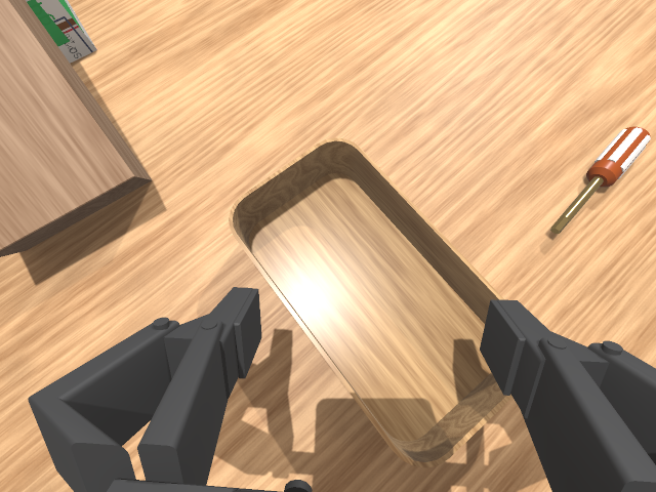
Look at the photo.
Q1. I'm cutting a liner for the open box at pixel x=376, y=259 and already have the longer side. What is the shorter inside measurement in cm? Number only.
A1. 8

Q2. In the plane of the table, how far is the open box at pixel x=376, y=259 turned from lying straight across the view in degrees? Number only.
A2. 52

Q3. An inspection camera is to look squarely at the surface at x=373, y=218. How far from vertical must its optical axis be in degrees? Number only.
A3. 0

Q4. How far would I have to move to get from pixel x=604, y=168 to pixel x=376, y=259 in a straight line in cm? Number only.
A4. 15

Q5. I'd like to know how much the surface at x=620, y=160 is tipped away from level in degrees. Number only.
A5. 7

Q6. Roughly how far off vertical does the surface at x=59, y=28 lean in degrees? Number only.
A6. 0

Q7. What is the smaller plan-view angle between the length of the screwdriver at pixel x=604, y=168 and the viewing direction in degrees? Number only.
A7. 48

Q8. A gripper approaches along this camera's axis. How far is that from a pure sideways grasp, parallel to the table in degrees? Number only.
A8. 72

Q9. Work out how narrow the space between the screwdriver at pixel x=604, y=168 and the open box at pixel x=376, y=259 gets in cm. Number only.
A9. 7

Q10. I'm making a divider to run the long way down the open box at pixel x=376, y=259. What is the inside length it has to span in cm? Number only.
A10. 15

